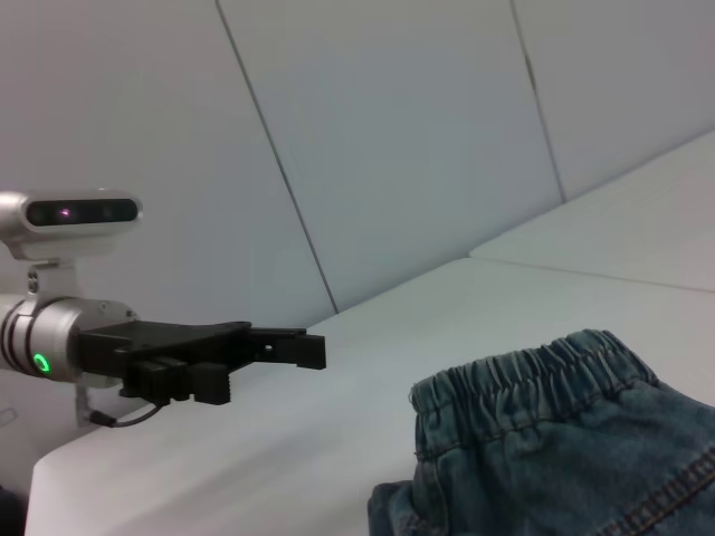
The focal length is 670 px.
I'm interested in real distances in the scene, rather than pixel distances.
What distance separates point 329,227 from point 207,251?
0.530 ft

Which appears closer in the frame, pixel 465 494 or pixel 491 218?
pixel 465 494

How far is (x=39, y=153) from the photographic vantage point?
747 mm

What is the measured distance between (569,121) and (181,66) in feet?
1.856

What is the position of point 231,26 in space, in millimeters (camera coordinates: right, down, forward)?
(-158, -289, 807)

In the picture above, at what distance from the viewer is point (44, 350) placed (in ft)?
1.436

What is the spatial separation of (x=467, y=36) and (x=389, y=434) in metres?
0.613

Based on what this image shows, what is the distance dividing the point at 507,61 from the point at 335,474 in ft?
2.220

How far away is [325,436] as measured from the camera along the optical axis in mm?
569

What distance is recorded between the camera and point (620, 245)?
0.762m

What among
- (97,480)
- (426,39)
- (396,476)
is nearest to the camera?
(396,476)

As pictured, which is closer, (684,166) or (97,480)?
(97,480)

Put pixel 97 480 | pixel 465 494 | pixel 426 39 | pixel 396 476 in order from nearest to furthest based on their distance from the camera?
pixel 465 494
pixel 396 476
pixel 97 480
pixel 426 39

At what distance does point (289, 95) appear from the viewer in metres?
0.847

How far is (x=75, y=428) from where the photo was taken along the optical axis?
804 millimetres

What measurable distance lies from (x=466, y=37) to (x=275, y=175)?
1.082ft

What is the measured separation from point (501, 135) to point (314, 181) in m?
0.291

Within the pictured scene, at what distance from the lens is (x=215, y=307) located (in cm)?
84.9

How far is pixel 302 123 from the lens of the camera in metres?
0.858

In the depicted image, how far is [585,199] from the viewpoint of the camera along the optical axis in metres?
1.011

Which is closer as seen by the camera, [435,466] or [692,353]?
[435,466]

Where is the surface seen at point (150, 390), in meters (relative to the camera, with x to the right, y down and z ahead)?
(-0.122, 0.069, 0.388)

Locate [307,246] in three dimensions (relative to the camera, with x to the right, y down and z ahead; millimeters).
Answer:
(-75, -31, 886)
